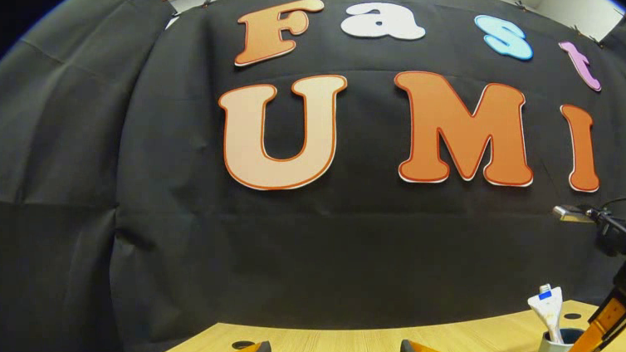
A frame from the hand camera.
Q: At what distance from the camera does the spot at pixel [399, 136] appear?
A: 60.6 cm
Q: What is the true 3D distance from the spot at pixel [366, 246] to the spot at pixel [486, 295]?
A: 37.5 cm
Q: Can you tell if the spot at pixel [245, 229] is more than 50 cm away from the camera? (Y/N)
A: Y
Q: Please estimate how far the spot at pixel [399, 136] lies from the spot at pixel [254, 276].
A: 52.3 cm
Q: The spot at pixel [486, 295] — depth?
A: 52.5 cm
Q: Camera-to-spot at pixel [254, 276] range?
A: 59.8 cm
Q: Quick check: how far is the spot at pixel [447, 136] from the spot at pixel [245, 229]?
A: 55.5 cm
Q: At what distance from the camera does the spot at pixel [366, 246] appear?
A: 57.9 cm
